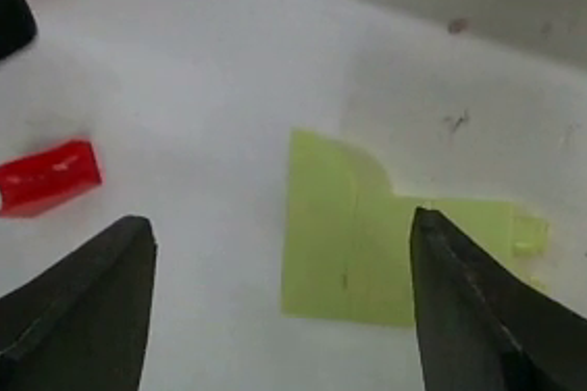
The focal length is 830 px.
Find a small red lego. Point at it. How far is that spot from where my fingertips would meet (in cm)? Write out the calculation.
Where the fingertips would meet: pixel (280, 230), depth ≈ 14.9 cm
Small red lego: pixel (36, 181), depth ≈ 26.8 cm
Ahead = object depth - fingertip depth = 26.8 - 14.9 = 11.9 cm
Right of the fingertips ≈ -8.4 cm
Down from the fingertips ≈ 0.0 cm
Distance = √(ahead² + right² + down²) = √(11.9² + (-8.4)² + 0.0²) = 14.6 cm
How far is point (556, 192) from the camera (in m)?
0.214
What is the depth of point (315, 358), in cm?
23.6
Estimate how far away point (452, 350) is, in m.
0.109
